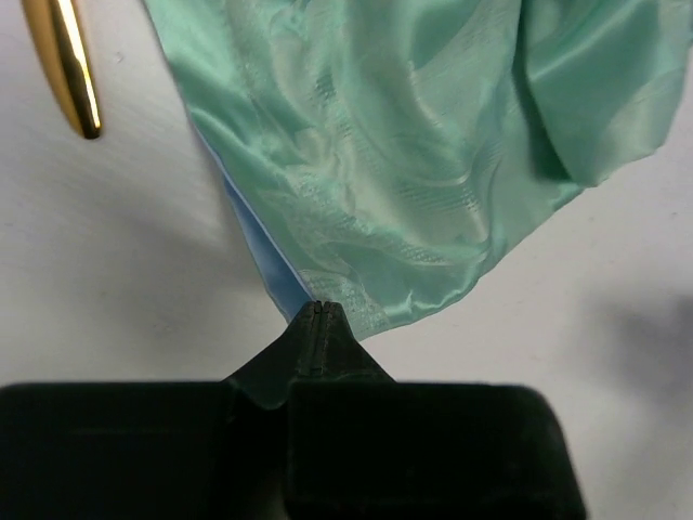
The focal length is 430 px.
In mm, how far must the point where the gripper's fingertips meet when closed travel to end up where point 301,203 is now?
62

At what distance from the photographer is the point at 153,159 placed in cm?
18.3

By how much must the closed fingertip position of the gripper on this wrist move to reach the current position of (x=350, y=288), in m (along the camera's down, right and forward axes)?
(-0.005, 0.011, 0.047)

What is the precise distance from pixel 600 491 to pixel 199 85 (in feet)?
1.504

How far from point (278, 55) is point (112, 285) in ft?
0.421

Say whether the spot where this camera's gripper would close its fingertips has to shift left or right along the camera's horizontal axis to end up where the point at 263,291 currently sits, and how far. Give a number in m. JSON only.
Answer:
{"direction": "left", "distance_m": 0.033}

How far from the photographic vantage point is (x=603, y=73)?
0.599 ft

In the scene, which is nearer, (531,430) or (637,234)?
(531,430)

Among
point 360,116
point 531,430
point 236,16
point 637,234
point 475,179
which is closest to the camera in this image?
point 531,430

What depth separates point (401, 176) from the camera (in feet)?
0.662

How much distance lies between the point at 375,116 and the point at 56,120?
0.131 meters

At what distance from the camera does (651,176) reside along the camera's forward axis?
10.28 inches

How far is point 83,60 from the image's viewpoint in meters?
0.161

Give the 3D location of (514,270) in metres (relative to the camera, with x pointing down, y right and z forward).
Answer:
(0.004, 0.108, 0.259)

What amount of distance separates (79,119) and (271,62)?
8.0 cm

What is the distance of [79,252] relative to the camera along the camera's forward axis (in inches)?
7.47

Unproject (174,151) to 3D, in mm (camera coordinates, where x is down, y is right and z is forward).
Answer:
(-49, -71, 184)

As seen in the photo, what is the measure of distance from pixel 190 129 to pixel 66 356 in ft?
0.415

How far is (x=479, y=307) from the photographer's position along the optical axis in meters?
0.263

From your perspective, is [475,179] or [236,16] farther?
[475,179]

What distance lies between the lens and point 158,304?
0.208 metres

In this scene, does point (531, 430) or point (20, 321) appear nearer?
point (531, 430)

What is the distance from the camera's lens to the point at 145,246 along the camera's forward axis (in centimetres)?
19.6

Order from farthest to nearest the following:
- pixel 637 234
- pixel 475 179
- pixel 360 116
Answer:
pixel 637 234 → pixel 475 179 → pixel 360 116

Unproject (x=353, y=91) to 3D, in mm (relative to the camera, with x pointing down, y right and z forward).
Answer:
(-75, 7, 184)

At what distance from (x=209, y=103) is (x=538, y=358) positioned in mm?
263

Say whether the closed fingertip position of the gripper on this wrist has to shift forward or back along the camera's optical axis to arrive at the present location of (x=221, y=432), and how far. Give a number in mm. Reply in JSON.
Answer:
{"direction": "back", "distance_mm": 113}
